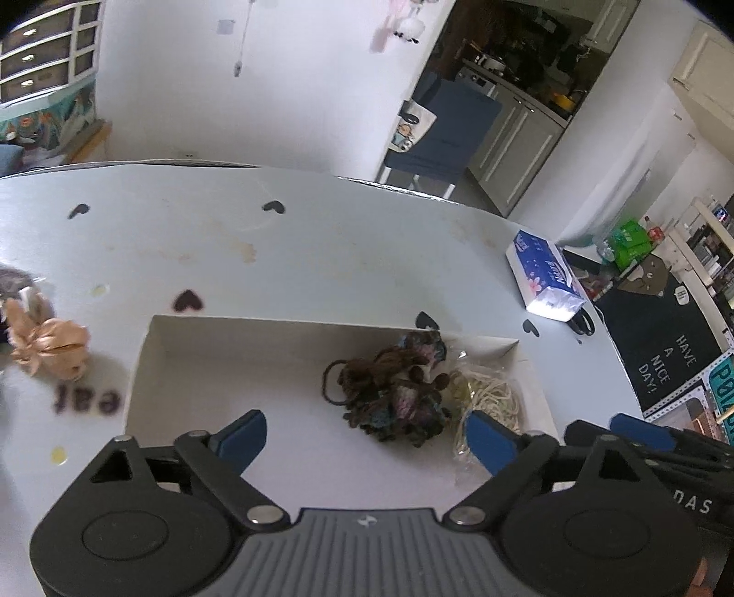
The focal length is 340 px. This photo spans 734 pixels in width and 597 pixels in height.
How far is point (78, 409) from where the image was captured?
7.46 inches

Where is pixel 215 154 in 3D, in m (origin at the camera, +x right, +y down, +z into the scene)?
(-0.571, -0.685, 1.075)

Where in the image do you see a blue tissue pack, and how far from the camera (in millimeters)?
[546,276], 398 millimeters

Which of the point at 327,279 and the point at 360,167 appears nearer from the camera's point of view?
the point at 327,279

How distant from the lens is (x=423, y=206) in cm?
49.5

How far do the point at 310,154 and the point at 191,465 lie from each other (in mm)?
1336

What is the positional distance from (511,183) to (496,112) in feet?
3.091

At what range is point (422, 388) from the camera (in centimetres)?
24.2

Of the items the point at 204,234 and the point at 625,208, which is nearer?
the point at 204,234

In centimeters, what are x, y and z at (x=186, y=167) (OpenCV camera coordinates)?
(-25.0, -23.3, 38.7)

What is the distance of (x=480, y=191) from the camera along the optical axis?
2309mm

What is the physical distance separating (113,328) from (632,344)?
1.769 m

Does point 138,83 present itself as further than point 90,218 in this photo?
Yes

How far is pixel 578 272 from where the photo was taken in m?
1.568

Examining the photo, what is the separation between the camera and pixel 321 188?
0.439 m

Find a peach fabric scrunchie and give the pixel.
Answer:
(46,345)

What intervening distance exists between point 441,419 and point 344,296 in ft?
0.523

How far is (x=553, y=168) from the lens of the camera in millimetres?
1596

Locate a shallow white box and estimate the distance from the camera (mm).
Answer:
(193, 340), 229 mm

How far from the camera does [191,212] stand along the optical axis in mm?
342
